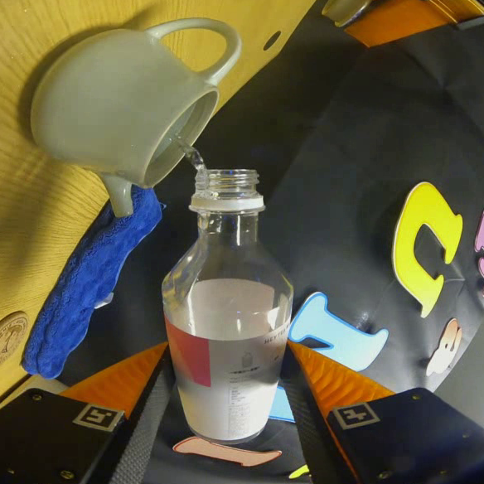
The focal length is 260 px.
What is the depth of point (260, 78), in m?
0.474
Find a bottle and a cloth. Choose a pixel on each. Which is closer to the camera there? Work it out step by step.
Bottle: pixel (225, 287), depth ≈ 9.4 cm
Cloth: pixel (93, 250), depth ≈ 19.3 cm
Compare the depths: 9.4 < 19.3
Answer: bottle
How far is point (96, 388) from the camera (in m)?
0.079
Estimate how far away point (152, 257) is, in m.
0.429
